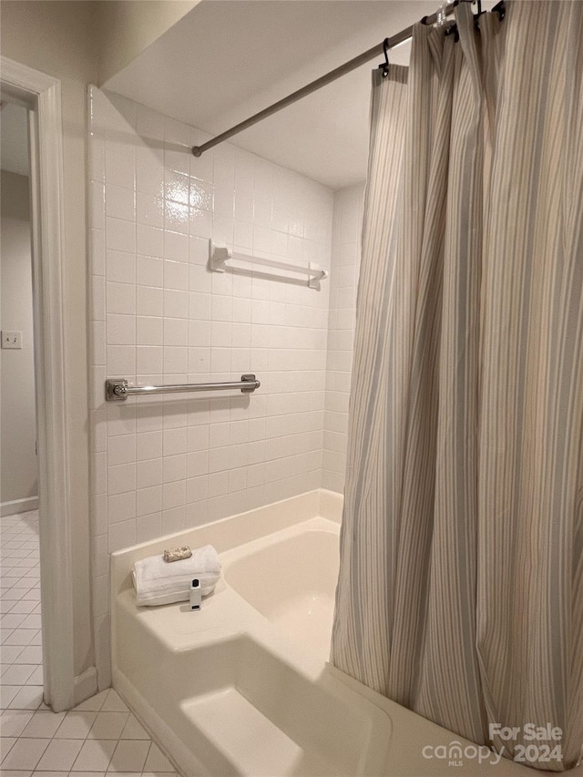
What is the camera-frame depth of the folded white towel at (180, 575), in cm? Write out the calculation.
Edge pixels: (133, 586), (221, 568)
Physical span across the line of sight ≈ 31.6 cm
Span in the image = √((221 − 133)² + (586 − 568)²) = 90 px
Focal length ≈ 440 px
Depth = focal length × physical span / span in the image = 440 × 31.6 / 90 = 154.5 cm
